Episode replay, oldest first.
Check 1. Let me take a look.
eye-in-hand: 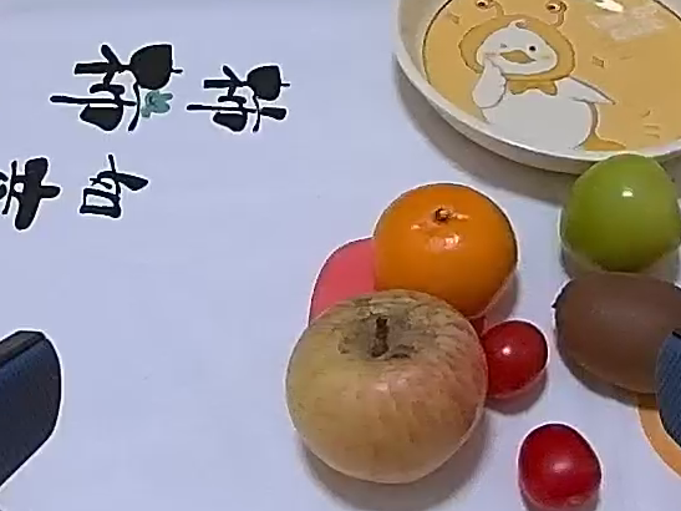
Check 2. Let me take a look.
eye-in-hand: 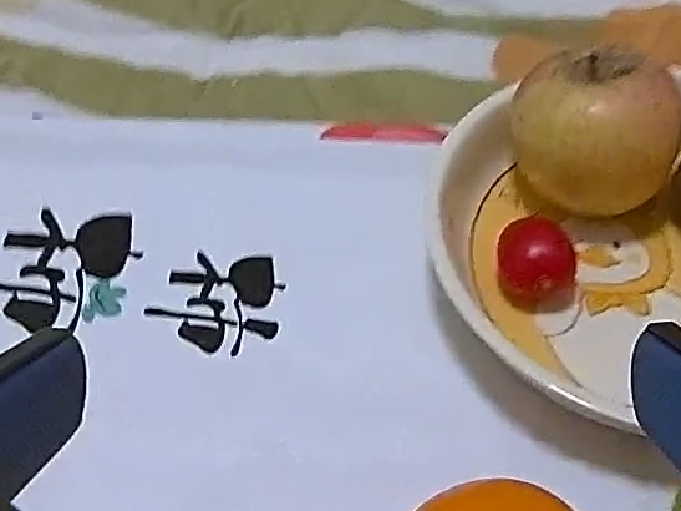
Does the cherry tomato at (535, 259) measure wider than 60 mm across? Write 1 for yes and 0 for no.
0

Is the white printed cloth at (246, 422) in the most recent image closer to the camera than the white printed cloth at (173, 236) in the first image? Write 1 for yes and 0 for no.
1

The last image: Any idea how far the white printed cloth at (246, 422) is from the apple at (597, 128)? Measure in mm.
169

